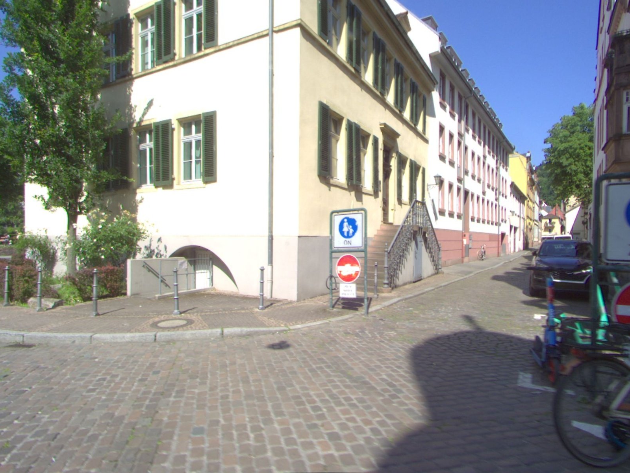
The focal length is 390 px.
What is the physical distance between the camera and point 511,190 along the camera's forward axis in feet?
141

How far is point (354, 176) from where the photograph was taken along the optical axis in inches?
463

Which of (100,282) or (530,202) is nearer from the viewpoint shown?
(100,282)

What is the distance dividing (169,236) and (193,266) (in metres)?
1.11

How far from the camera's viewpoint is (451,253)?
23.4 meters

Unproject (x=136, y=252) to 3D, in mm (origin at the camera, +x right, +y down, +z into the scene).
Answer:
(-5650, 487, 12442)

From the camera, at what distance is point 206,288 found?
432 inches

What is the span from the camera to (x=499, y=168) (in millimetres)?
36708

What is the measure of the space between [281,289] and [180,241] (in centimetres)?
381

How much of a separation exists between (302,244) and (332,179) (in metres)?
2.45

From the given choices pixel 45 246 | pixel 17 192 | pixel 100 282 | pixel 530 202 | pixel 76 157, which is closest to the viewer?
pixel 100 282

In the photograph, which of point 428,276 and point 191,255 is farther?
point 428,276

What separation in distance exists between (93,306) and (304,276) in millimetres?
4759

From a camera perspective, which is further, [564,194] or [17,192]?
[564,194]

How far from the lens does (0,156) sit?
37636mm

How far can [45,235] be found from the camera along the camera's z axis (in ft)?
50.6

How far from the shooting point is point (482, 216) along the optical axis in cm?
3084

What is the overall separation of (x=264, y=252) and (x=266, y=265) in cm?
33

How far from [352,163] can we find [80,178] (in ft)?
25.5

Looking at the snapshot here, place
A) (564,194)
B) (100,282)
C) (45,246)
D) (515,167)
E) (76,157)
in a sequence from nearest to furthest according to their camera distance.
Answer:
(100,282) → (76,157) → (45,246) → (564,194) → (515,167)

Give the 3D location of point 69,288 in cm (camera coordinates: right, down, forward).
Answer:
(-637, 130, 1023)

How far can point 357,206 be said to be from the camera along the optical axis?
12194mm

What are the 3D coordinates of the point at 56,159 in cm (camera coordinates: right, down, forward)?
(-692, -199, 1062)
